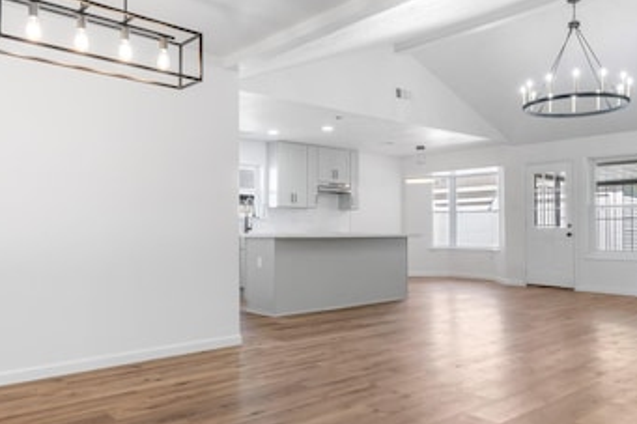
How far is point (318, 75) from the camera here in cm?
625

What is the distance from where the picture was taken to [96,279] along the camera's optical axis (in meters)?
3.96

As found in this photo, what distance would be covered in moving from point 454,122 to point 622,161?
260 centimetres

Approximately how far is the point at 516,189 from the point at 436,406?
6692mm

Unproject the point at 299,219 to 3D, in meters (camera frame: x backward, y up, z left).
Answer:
(-9.31, -0.13, 0.31)

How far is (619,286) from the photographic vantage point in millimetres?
7791

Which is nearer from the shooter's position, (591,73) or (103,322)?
(103,322)

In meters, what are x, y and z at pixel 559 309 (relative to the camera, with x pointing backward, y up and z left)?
(-6.43, -1.18, -2.94)

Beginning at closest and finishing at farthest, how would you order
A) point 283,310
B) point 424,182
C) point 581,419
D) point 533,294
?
point 581,419 < point 283,310 < point 533,294 < point 424,182

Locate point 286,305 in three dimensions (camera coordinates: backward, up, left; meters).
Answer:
(-6.14, -1.07, 0.35)

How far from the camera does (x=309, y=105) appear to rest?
20.4 feet

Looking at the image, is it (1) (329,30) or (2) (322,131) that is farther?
(2) (322,131)

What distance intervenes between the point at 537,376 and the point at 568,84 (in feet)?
15.6

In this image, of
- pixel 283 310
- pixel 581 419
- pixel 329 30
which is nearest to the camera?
pixel 581 419

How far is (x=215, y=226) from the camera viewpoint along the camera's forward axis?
4.58 metres

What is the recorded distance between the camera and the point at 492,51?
6832 millimetres

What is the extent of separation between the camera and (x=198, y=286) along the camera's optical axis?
14.8ft

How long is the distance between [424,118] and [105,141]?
15.8 ft

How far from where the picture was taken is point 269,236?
6.06 m

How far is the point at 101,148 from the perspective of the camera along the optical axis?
401cm

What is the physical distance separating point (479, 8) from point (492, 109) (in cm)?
412

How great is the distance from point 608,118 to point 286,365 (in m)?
6.09

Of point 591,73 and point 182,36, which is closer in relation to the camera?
point 182,36
